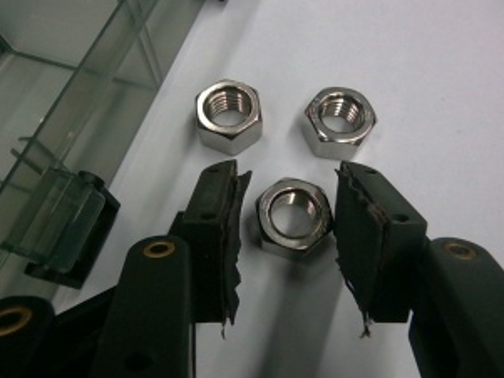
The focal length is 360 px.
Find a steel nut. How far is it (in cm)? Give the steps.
Pixel: (292, 241)
Edges: (294, 179), (294, 256)
Size in the image = 256 - 179 = 77 px
Physical size: about 2.2 cm
Depth = focal length * physical size / size in the image = 360 * 2.2 / 77 = 10.3 cm
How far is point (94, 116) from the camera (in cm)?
9.6
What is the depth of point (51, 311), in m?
0.053
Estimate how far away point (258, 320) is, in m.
0.102
